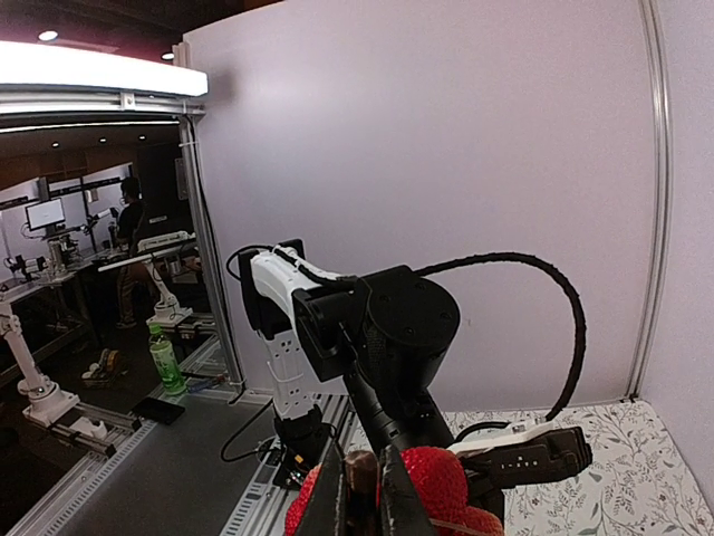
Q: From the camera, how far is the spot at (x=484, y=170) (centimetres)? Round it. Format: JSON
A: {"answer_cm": 70}
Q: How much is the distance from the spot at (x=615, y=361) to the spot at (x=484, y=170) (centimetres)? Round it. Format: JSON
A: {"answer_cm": 56}
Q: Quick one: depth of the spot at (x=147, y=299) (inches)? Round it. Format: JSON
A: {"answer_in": 139}
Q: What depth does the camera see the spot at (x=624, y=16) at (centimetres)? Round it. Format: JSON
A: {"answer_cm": 53}
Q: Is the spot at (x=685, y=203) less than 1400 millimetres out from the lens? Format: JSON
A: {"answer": true}
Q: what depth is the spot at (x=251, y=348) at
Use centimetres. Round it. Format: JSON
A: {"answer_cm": 94}
